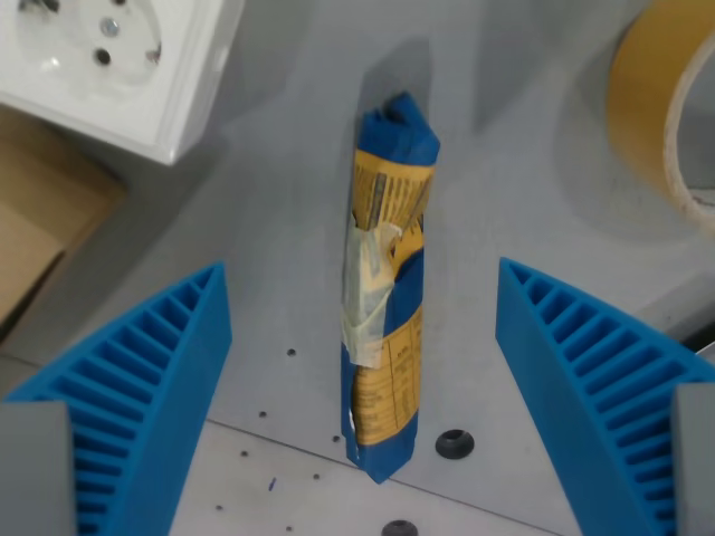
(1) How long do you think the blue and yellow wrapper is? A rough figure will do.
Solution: 0.15 meters
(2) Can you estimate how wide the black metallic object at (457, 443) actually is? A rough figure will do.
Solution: 0.02 meters
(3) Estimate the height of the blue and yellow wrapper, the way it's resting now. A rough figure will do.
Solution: 0.04 meters
